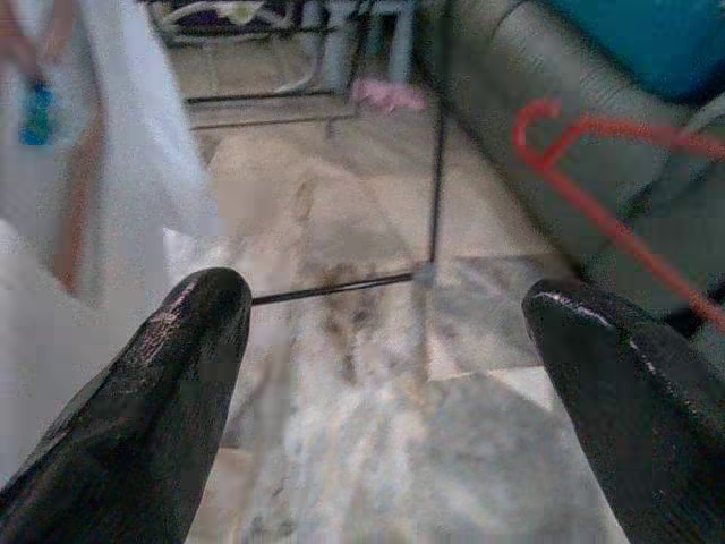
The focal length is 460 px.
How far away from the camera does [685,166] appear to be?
31.12 inches

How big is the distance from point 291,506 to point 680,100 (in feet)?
3.121

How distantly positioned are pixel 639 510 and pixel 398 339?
34.15 inches

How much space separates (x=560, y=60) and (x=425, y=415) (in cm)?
76.0

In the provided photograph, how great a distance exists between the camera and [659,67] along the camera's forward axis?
0.802 metres

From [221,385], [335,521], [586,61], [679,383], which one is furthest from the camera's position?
[586,61]

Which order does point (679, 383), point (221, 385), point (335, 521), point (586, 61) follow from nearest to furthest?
1. point (679, 383)
2. point (221, 385)
3. point (335, 521)
4. point (586, 61)

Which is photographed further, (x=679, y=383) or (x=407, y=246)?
(x=407, y=246)

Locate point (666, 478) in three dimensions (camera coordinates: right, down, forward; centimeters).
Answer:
(4.1, 2.8, 6.3)

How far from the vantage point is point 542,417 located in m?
0.866

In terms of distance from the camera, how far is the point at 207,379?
7.5 cm

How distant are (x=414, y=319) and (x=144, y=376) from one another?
91.4 cm

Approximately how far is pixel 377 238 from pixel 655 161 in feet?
1.876

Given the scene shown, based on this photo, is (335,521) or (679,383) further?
(335,521)

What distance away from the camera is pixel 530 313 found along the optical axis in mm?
101

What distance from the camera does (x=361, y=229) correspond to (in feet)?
3.621

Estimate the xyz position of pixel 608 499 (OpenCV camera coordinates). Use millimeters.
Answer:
(40, 38, 76)

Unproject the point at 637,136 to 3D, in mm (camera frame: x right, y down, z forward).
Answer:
(487, -243, 820)

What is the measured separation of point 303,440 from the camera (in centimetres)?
79.5

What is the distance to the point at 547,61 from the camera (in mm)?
960

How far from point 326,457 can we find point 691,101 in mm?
879

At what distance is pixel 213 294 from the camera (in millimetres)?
85

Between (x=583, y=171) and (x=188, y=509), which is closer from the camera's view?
(x=188, y=509)
